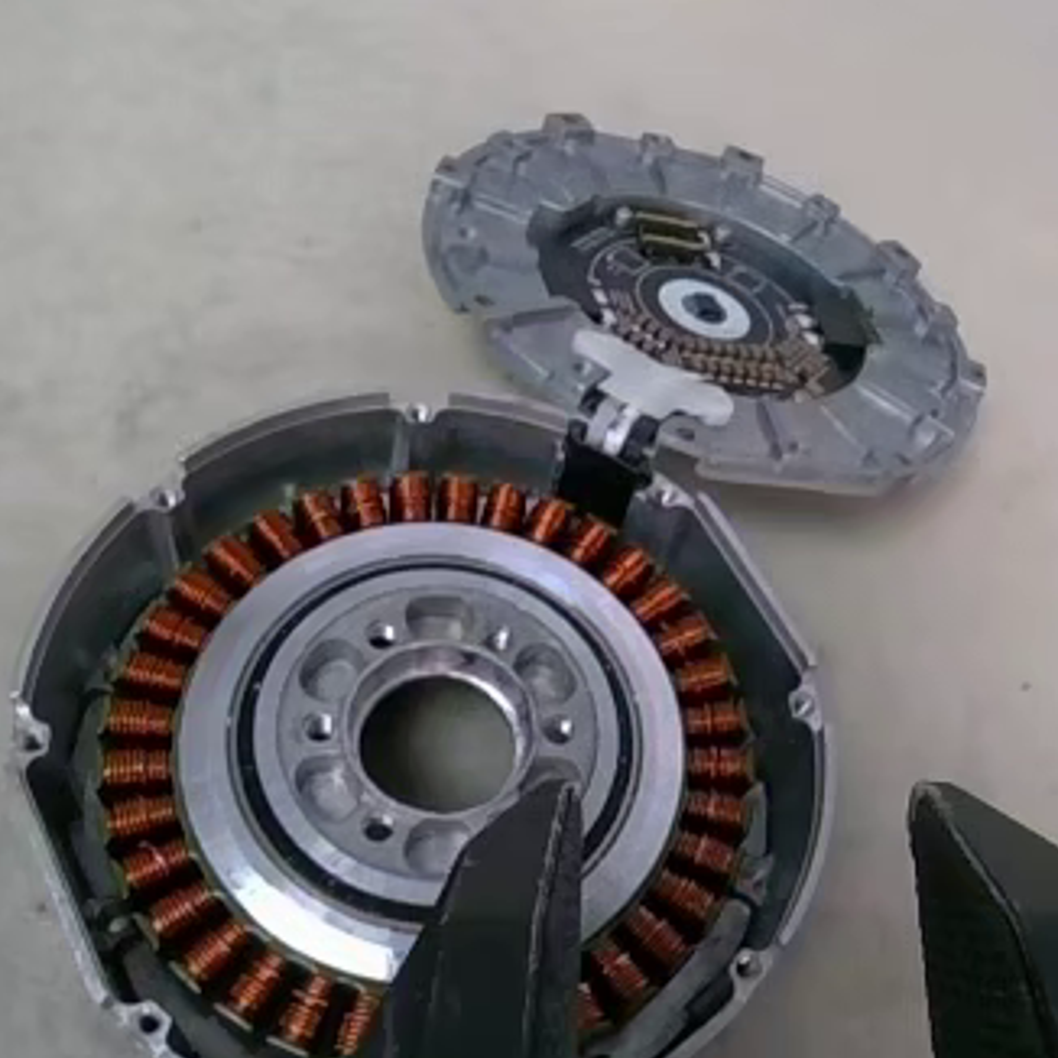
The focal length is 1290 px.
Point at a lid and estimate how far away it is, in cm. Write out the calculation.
Pixel: (563, 232)
Edges: (436, 174), (968, 429)
Span in pixels = √((968 − 436)² + (429 − 174)²) = 590 px
Real span ≈ 7.9 cm
Distance from the camera = focal length × real span ÷ span in pixels = 1290 × 7.9 ÷ 590 = 17.3 cm
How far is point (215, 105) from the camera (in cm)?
20.6
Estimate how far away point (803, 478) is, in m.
0.153
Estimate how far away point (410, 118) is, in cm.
21.3
